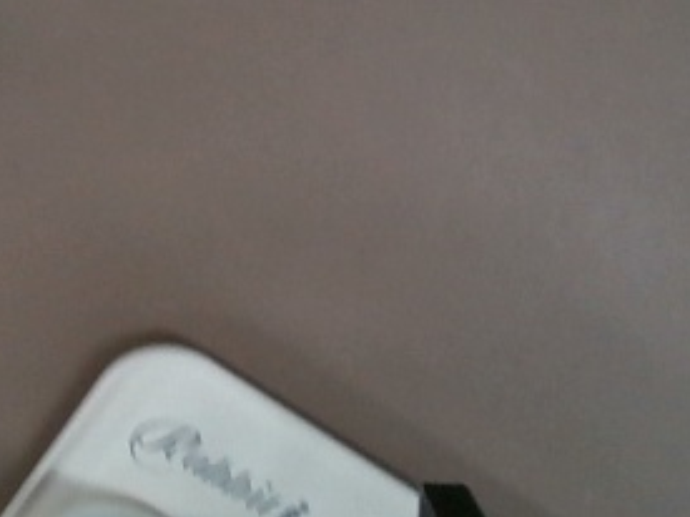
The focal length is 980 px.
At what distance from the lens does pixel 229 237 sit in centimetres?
41.6

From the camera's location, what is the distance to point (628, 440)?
1.563ft

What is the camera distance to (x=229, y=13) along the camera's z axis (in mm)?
389

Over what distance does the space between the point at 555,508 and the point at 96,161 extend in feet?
0.870

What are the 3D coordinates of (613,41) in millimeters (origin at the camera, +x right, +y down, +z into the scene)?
(110, -91, 420)

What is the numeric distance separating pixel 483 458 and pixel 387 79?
0.180 metres

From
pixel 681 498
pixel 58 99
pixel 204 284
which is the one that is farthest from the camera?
pixel 681 498

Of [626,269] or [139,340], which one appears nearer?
[139,340]

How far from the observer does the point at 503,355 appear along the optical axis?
0.453 m

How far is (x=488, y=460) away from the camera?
46.8 centimetres

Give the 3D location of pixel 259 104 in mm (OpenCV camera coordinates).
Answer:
(-36, -64, 402)

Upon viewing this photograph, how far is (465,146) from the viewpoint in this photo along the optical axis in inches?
16.63

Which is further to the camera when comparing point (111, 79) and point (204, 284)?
point (204, 284)

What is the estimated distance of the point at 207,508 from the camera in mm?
449

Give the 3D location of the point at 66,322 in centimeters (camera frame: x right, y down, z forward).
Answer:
(-12.1, 2.8, 41.4)

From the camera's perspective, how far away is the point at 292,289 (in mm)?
428

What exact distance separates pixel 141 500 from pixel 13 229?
0.451 feet

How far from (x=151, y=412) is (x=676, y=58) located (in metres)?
0.270

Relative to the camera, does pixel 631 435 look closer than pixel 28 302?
No

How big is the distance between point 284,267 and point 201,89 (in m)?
0.085

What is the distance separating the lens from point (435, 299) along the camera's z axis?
440 millimetres

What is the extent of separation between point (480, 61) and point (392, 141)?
0.049 m

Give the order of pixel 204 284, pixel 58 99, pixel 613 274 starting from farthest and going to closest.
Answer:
pixel 613 274
pixel 204 284
pixel 58 99
